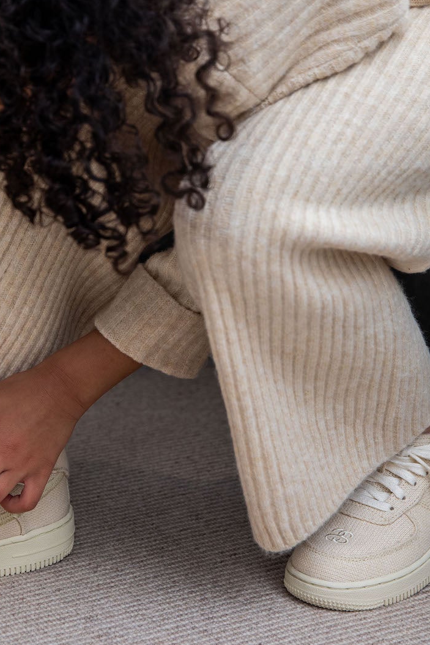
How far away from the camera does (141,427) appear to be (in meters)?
1.11

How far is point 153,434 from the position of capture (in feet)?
3.59

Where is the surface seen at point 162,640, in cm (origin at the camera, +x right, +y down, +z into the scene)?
(-4, 22, 79)

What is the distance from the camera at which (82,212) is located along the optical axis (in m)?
0.69

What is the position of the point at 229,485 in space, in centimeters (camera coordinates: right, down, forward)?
(1, 14, 101)

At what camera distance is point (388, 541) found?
33.2 inches

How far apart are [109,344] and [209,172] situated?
17cm

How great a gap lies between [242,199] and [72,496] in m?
0.37

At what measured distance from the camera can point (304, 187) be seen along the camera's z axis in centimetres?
73

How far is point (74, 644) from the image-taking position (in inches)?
30.8

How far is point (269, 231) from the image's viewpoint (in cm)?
72

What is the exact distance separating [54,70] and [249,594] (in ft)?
1.41

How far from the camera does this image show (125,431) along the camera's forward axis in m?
1.10

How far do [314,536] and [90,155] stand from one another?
13.6 inches

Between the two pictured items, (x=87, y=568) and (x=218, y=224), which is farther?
(x=87, y=568)

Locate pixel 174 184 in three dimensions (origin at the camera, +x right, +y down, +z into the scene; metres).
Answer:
(-0.03, -0.09, 0.71)

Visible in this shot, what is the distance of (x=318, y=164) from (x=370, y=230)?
61 mm

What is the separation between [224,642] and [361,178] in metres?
0.34

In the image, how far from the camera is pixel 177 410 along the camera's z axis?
3.77 ft
